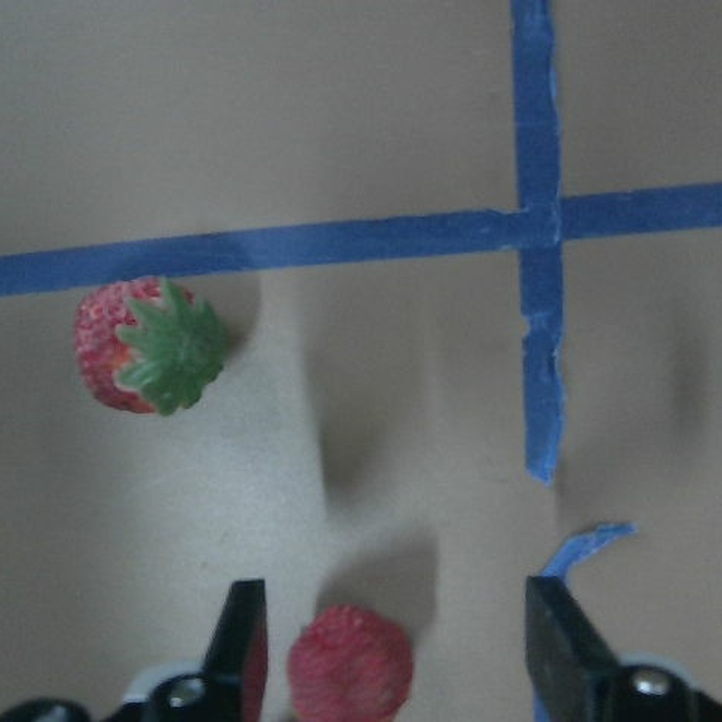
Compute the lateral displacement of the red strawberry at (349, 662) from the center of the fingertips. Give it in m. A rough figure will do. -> Roughly 0.01 m left for the red strawberry at (349, 662).
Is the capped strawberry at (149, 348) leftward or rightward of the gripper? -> Left, as far as I can tell.
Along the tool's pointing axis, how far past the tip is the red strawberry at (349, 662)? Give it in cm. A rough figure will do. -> Approximately 1 cm.
